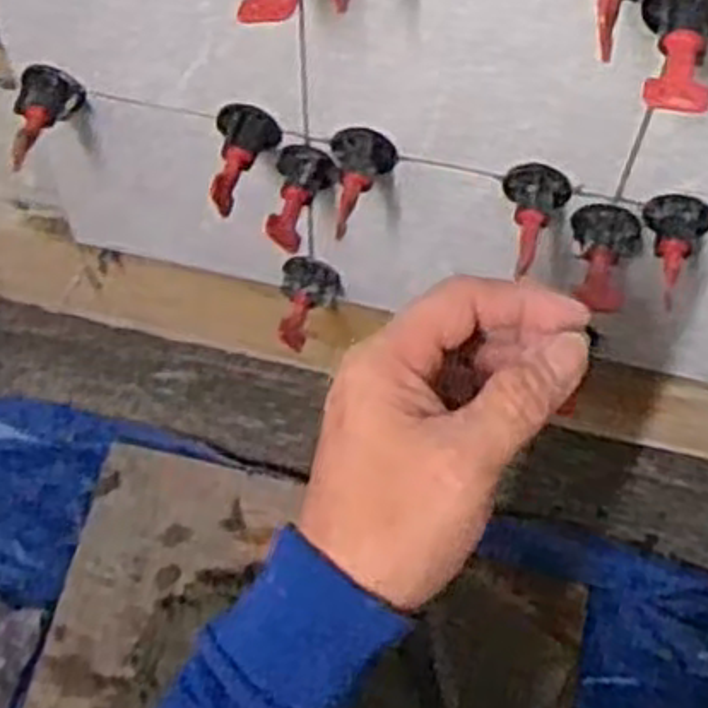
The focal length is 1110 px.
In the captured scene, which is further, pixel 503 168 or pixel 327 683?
pixel 503 168

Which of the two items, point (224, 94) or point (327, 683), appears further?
point (224, 94)

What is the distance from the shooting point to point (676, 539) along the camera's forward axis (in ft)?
3.055

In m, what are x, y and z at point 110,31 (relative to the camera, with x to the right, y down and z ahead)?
(-0.112, -0.148, 0.503)

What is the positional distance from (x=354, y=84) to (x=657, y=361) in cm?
25.1

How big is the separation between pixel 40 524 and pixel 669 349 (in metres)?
0.609

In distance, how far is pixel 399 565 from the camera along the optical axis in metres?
0.370

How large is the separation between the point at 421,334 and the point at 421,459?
0.045 metres

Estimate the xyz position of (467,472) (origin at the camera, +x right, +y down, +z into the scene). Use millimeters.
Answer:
(37, 39, 371)

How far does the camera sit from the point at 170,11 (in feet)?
1.575

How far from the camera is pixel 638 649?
3.116 ft

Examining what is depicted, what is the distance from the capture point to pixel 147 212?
24.88 inches

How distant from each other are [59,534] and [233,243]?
1.508 ft

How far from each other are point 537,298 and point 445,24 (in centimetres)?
12.7

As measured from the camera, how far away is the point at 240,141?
52.5 cm

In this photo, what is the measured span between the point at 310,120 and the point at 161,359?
383 mm

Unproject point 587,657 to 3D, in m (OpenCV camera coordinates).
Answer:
(0.196, 0.253, 0.957)

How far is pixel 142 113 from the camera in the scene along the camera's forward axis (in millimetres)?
554

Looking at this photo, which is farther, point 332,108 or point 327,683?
point 332,108

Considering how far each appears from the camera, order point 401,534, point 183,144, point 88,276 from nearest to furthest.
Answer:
point 401,534, point 183,144, point 88,276

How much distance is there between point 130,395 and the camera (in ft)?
3.118

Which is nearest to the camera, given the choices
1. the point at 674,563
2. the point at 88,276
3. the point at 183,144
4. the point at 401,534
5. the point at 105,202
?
the point at 401,534

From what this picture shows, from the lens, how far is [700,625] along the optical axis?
93.6cm
